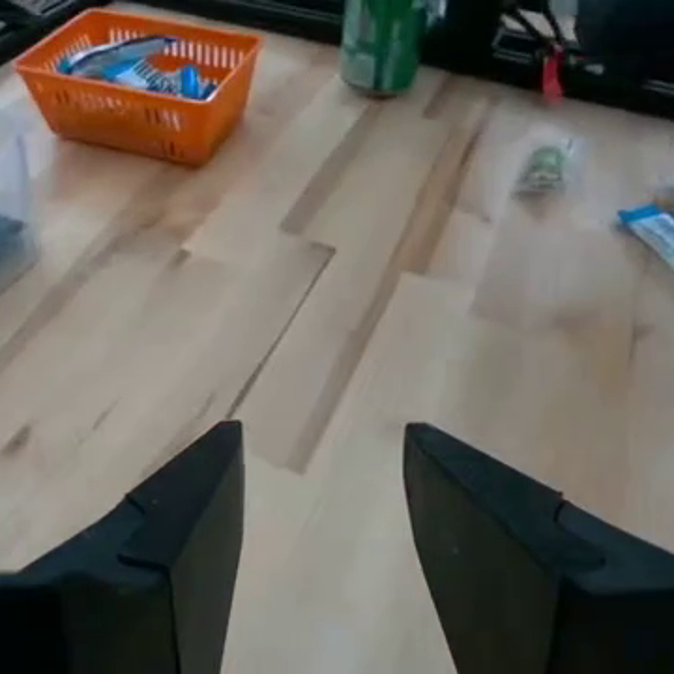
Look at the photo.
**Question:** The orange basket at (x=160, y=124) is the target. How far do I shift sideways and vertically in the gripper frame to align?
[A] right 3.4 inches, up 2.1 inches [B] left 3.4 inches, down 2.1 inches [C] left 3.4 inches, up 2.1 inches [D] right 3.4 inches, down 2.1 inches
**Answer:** [C] left 3.4 inches, up 2.1 inches

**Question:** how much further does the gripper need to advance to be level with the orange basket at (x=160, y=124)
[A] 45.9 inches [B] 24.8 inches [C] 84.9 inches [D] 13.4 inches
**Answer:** [D] 13.4 inches

